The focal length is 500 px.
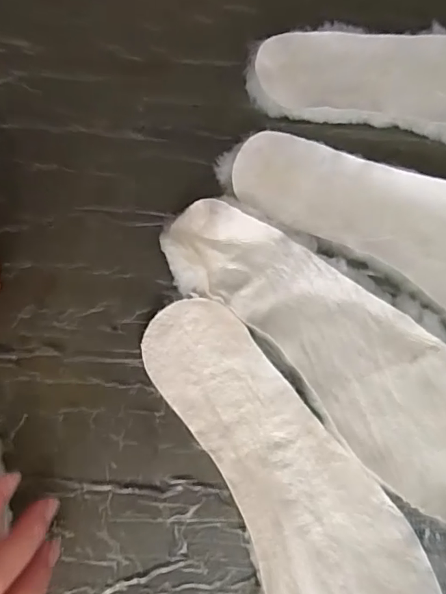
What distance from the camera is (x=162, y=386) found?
12.69 inches

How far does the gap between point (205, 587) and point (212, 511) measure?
1.69 inches

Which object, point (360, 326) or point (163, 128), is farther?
point (163, 128)

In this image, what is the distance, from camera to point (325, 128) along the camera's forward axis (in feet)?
1.206

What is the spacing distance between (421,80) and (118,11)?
0.773 ft

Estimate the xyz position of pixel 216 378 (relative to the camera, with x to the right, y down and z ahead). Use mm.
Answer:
(-4, 51, 322)

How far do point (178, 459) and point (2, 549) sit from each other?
0.109m

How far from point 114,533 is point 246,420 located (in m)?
0.108

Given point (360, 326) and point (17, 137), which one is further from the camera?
point (17, 137)

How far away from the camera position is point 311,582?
301mm

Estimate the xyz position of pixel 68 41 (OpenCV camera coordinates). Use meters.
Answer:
(-0.117, -0.195, 0.369)

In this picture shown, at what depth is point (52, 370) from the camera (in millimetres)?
334

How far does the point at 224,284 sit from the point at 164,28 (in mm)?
210

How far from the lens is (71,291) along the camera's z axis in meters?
0.343

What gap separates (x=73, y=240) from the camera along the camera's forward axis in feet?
1.148

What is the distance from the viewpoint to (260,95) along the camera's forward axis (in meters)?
0.356

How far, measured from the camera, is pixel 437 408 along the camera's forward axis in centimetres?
31.7

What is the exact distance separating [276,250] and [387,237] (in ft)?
0.249

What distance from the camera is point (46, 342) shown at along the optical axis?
13.27 inches

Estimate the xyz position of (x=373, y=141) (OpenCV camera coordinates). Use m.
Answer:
(0.114, -0.119, 0.370)
